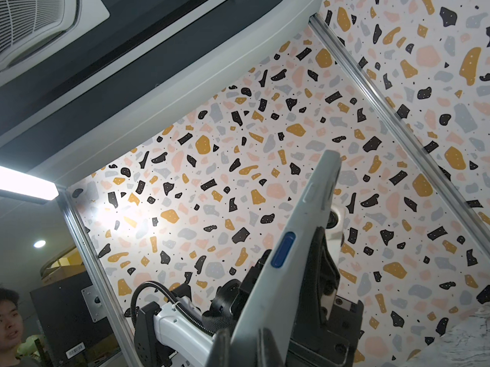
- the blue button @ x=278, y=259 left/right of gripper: right
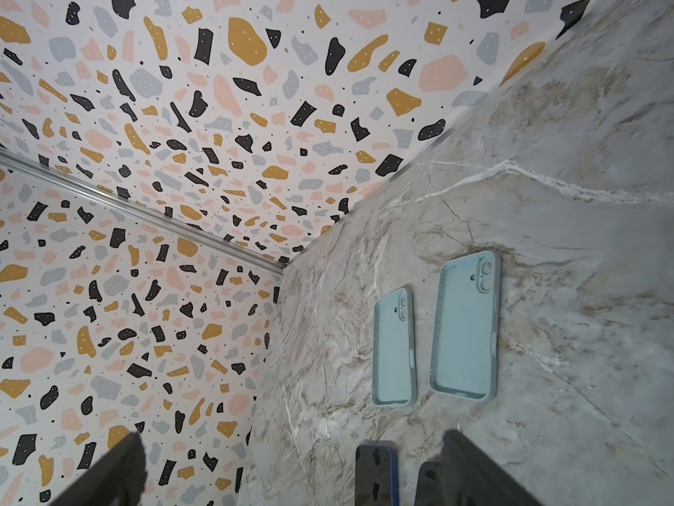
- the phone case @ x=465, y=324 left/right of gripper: right
